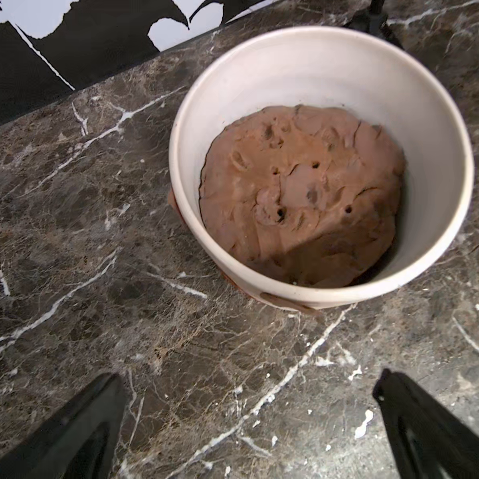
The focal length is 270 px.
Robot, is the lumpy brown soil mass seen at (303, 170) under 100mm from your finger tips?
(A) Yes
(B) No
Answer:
B
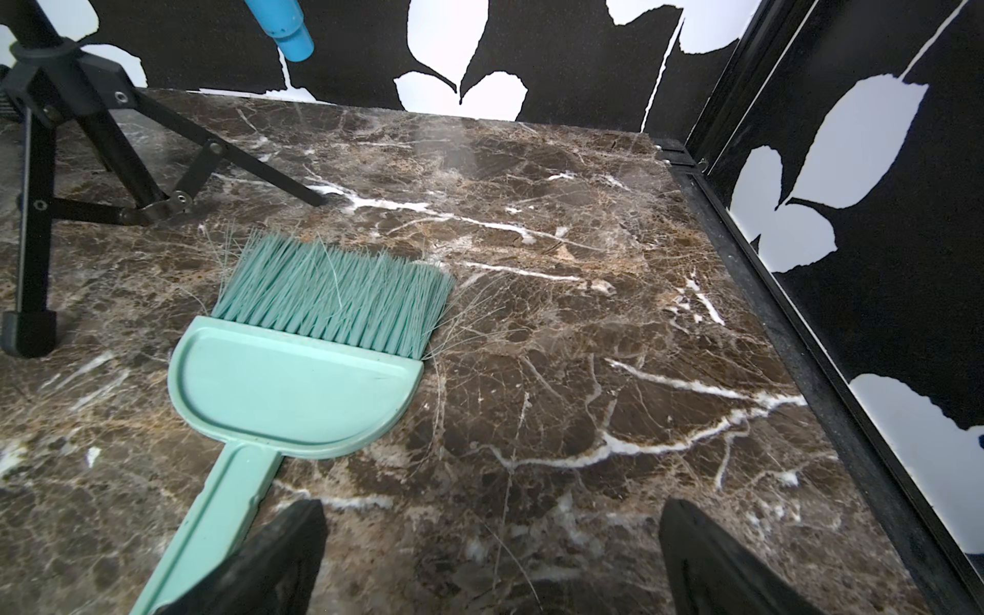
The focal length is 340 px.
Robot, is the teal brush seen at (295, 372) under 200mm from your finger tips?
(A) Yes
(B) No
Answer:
A
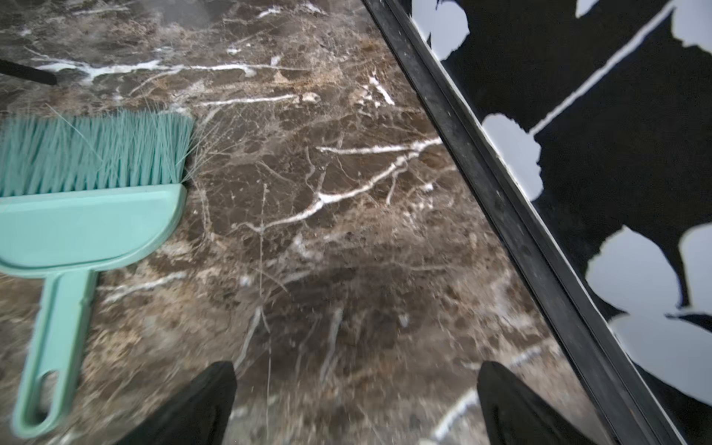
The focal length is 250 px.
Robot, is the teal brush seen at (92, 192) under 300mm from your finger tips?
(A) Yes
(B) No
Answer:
A
